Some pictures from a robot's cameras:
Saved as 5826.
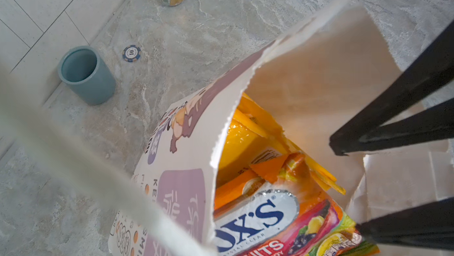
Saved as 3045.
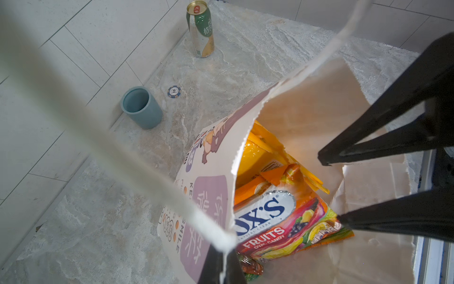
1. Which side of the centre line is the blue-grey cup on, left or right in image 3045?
left
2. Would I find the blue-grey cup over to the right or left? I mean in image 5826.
left
